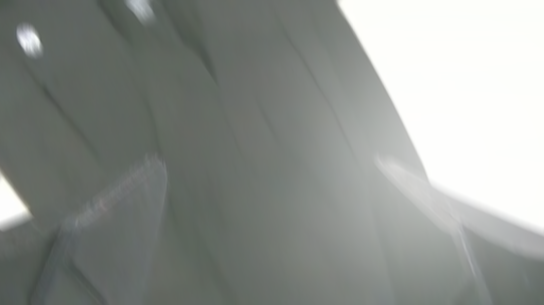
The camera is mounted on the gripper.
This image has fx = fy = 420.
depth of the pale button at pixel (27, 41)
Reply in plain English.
That's 10.8 inches.

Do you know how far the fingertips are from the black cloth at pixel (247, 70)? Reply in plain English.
Around 5.8 inches to the black cloth at pixel (247, 70).

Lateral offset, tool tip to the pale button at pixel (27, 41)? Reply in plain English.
About 6.1 inches to the left.

